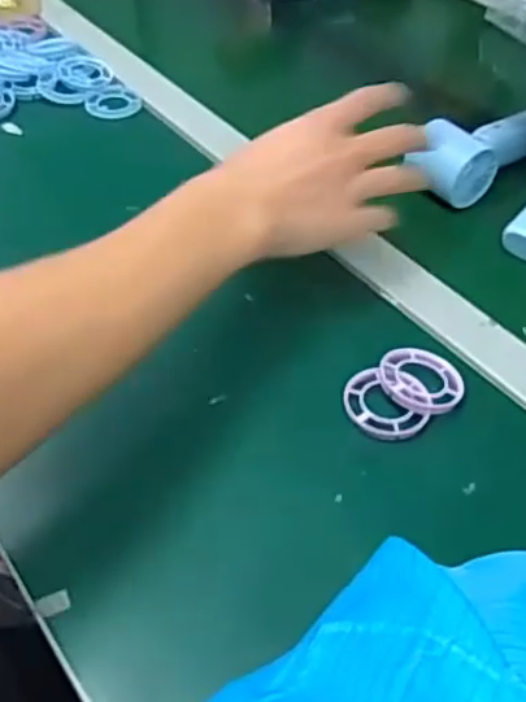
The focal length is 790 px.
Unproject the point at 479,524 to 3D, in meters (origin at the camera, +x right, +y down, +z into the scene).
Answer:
(0.115, 0.092, 0.425)

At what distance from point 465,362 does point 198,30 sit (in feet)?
4.177

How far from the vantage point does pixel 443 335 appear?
52.5 centimetres

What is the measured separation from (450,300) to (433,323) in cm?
2.8

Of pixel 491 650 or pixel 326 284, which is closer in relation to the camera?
pixel 491 650

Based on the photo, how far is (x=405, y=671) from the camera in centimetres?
22.5

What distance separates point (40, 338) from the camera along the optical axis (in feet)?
1.098

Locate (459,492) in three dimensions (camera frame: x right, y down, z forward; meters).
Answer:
(0.108, 0.078, 0.439)

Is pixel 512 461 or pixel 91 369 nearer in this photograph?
pixel 91 369

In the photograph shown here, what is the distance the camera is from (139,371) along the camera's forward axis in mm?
495

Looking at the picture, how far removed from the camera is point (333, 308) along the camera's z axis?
1.713 feet

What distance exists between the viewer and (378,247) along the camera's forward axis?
573 mm

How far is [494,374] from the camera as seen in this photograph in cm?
50.3

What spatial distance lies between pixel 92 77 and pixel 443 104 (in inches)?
22.45

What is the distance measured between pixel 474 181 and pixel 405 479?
0.284 m

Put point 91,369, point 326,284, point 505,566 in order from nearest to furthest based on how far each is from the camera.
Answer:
point 505,566, point 91,369, point 326,284

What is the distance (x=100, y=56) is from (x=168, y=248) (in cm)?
44.6

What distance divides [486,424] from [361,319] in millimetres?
104

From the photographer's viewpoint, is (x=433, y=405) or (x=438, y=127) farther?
(x=438, y=127)

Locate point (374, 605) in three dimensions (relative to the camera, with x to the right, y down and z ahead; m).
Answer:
(0.036, 0.083, 0.261)

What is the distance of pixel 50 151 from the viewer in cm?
77.2

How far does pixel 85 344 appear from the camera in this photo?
356 millimetres

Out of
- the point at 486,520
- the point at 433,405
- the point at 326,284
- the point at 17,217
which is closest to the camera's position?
the point at 486,520
